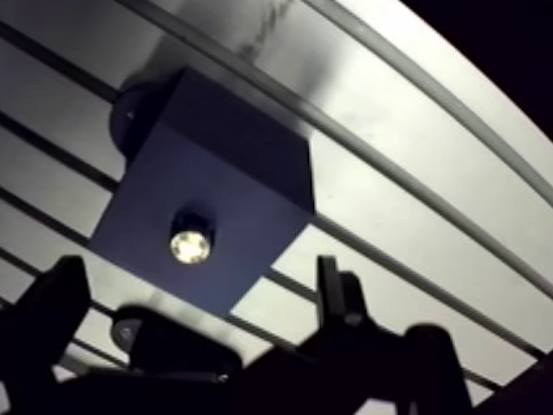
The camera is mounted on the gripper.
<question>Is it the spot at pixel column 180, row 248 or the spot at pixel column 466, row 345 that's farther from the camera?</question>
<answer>spot at pixel column 466, row 345</answer>
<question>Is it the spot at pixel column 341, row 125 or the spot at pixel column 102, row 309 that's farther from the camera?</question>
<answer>spot at pixel column 102, row 309</answer>
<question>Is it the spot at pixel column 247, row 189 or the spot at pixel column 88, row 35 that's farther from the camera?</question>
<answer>spot at pixel column 88, row 35</answer>
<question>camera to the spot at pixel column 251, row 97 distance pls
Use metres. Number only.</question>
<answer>0.248</answer>
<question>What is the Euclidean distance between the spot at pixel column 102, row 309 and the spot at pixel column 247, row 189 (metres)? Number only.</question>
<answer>0.198</answer>
